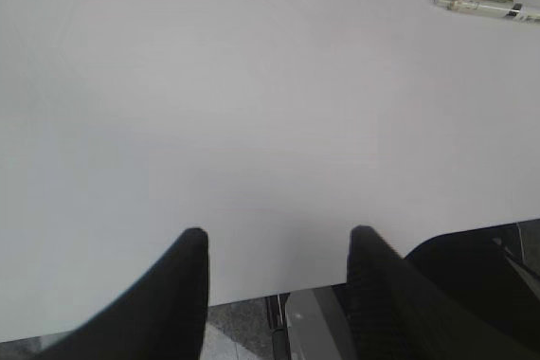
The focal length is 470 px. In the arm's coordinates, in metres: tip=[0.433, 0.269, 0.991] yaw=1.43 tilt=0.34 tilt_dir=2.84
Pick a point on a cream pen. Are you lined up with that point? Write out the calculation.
Cream pen: pixel (507, 9)
Going straight down, the gripper lands at: (257, 171)
Offset right in the image ≈ 0.182 m
Offset up in the image ≈ 0.121 m
Image right, in the arm's axes = (cos(yaw), sin(yaw)) = (cos(1.43), sin(1.43)) = (0.140, 0.990)
Image up, in the arm's axes = (-sin(yaw), cos(yaw)) = (-0.990, 0.140)
Move = offset right × image right + offset up × image up = 0.182 × (0.140, 0.990) + 0.121 × (-0.990, 0.140) = (-0.094, 0.197) m
Goal = tip + move = (0.433, 0.269) + (-0.094, 0.197) = (0.339, 0.466) m
Distance to move = √((-0.094)² + 0.197²) = 0.218 m
Lined up (within 0.02 m)? 0.218 ≥ 0.02, so no
